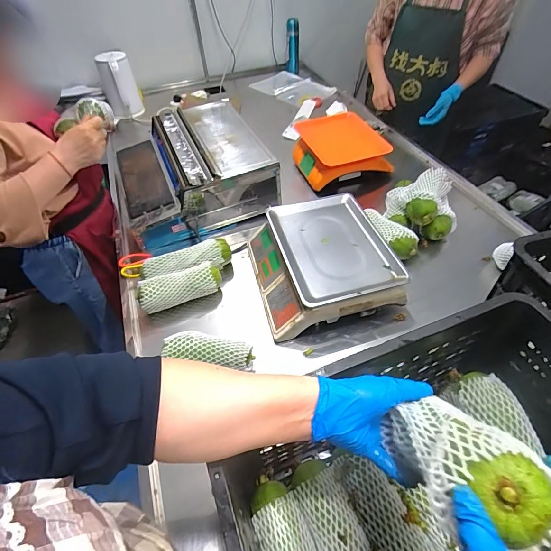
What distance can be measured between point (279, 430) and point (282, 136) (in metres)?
1.291

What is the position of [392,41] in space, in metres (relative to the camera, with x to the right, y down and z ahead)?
(0.444, -0.885, 1.296)

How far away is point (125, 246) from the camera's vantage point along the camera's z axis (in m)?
1.036

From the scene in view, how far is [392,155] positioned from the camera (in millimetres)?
1395

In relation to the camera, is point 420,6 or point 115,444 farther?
point 420,6

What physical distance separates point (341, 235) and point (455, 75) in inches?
36.54

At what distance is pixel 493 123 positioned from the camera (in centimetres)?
179.8

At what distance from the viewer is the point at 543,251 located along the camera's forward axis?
1.960 feet

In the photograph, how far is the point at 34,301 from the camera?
79.47 inches

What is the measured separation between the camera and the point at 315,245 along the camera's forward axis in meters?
0.836

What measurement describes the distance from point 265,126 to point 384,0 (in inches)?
23.82

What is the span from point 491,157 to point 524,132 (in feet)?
0.630

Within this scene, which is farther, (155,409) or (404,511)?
(404,511)

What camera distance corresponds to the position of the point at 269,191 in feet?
3.466

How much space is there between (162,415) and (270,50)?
6.932 ft

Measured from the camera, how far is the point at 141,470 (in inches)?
22.96

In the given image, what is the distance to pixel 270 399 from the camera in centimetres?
34.8

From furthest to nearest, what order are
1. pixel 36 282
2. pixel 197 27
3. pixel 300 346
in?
1. pixel 197 27
2. pixel 36 282
3. pixel 300 346

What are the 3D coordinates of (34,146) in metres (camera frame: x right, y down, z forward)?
(-0.522, -0.279, 0.742)

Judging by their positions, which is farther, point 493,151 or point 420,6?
point 493,151

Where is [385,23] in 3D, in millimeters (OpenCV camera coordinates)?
(422, -966, 1317)

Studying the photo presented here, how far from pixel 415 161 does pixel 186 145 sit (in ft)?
2.781

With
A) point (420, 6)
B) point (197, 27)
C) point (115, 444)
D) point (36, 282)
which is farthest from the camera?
point (197, 27)
